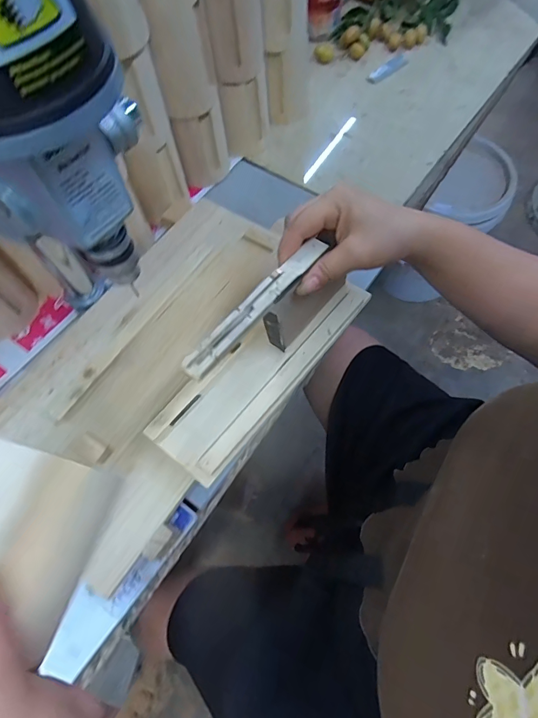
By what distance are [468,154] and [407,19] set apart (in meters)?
0.381

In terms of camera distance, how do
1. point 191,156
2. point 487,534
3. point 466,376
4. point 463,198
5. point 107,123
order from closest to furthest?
1. point 487,534
2. point 107,123
3. point 191,156
4. point 463,198
5. point 466,376

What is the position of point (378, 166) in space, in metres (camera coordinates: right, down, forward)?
(0.154, -0.269, 0.571)

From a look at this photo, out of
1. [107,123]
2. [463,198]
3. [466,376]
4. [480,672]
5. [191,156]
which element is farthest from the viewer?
[466,376]

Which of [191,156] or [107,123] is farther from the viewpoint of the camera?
[191,156]

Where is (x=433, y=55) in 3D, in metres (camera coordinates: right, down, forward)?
(0.257, -0.470, 0.633)

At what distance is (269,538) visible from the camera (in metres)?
0.998

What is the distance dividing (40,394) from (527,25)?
3.028 feet

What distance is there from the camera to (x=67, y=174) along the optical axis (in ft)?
0.715

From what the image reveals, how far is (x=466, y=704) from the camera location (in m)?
0.164

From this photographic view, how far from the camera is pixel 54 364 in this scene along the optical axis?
42.1cm

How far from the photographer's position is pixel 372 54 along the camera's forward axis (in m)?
0.649

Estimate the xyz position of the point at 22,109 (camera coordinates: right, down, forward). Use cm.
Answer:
(-9.6, -9.7, 16.5)

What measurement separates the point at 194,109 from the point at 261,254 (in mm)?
180

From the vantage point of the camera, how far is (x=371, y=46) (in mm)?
650

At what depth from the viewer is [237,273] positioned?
0.457 metres

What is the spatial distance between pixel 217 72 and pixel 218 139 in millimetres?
69

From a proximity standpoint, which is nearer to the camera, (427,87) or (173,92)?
(173,92)

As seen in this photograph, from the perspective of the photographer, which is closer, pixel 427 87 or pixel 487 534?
pixel 487 534

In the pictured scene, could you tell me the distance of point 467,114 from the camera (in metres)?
0.602

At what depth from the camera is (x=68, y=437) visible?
383 millimetres

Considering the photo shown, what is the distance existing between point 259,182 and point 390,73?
278 millimetres

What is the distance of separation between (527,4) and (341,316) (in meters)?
0.691
